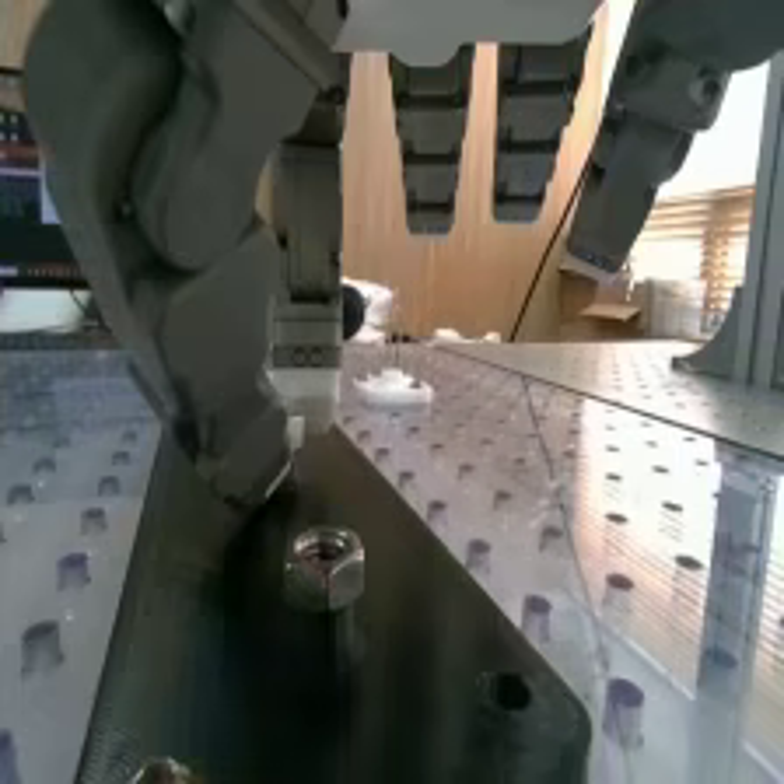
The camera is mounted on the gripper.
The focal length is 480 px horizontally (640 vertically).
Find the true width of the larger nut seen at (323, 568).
1.2 centimetres
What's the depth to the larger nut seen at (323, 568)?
7.5 centimetres
